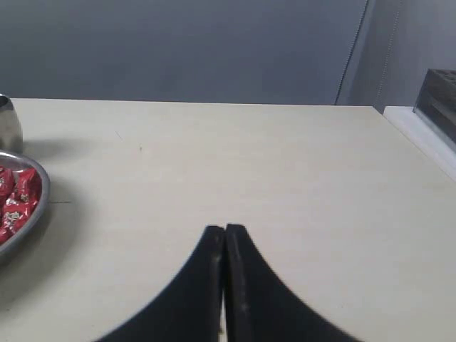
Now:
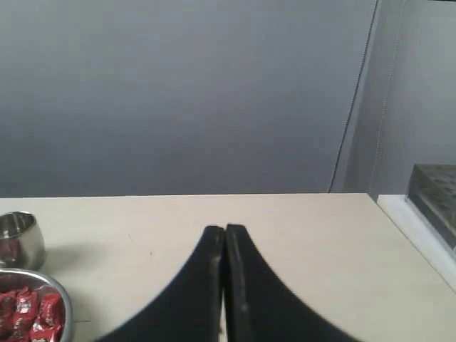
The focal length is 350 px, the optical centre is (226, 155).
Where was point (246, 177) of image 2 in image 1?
[244, 99]
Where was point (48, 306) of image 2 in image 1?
[24, 181]
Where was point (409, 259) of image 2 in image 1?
[416, 163]
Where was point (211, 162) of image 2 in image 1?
[207, 81]
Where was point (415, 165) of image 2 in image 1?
[429, 70]
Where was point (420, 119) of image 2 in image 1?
[436, 31]
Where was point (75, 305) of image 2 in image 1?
[55, 187]
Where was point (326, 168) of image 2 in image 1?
[329, 93]
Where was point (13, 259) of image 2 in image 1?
out of view
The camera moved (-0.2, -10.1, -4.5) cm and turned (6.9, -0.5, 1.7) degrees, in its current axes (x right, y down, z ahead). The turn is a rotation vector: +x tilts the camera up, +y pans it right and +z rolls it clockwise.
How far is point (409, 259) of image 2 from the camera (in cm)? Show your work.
Same point in image 1: (416, 163)
Lens distortion: small
With the camera's turn undone = (416, 163) rotated by (-6.9, 0.5, -1.7) degrees = (423, 200)
Shift in y = 200 - 259 = -59 px
Pixels from centre = 200 - 155 = 45 px
Depth = (focal length * move down - pixels from centre * move ahead) / shift = (350 * (-10.1) - 45 * (-4.5)) / (-59) = (-3535 - (-202.5)) / (-59) = -3332.5 / (-59) = 56.5 cm
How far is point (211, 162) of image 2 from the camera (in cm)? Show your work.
Same point in image 1: (207, 81)
Lens distortion: small
With the camera's turn undone = (207, 81) rotated by (-6.9, 0.5, -1.7) degrees = (209, 125)
Shift in y = 125 - 162 = -37 px
Pixels from centre = 125 - 155 = -30 px
Depth = (focal length * move down - pixels from centre * move ahead) / shift = (350 * (-10.1) - (-30) * (-4.5)) / (-37) = (-3535 - 135) / (-37) = -3670 / (-37) = 99.2 cm
